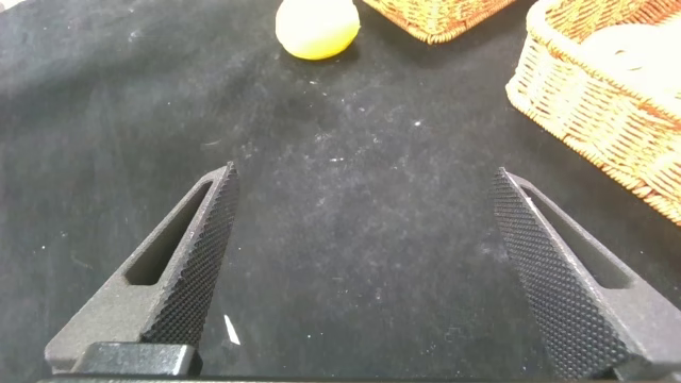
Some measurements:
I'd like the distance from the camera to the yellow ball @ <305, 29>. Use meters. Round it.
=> 0.33
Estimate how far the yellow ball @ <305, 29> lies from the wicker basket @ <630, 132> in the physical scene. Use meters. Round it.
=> 0.27
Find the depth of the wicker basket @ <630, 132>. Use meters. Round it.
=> 0.21
